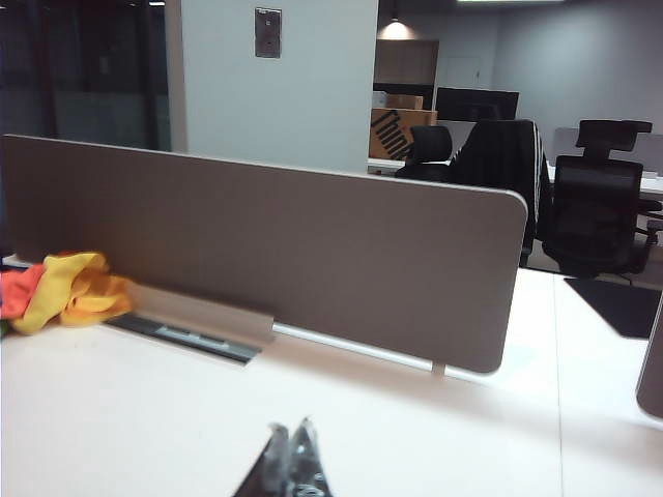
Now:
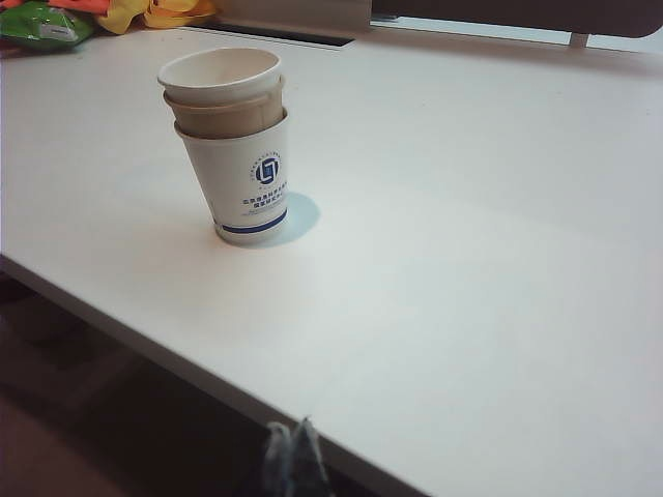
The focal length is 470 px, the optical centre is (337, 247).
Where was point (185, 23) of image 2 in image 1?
[101, 320]
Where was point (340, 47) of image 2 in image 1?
[244, 365]
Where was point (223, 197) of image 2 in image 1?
out of view
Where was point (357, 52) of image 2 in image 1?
[259, 373]
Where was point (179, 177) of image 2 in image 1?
out of view
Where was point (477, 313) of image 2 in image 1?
out of view
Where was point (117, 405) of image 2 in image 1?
out of view
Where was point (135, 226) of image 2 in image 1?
out of view
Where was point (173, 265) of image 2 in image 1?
out of view
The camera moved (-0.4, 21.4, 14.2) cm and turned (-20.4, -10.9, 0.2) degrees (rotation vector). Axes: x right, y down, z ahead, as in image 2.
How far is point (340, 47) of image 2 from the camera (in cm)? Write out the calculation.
In image 1: (244, 365)
Lens distortion: small
With the camera's turn undone = (244, 365) rotated by (20.4, 10.9, -0.2) degrees = (337, 194)
Parallax in y = 194 - 47 = 147 px
Pixels from centre = 194 - 247 = -53 px
Depth = (focal length * move down - pixels from centre * move ahead) / parallax = (470 * 21.4 - (-53) * 14.2) / 147 = (10058 - (-752.6)) / 147 = 10810.6 / 147 = 73.5 cm
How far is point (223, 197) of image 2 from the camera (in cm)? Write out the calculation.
In image 1: out of view, so can't triangulate
Depth by eye: about 31.5 cm
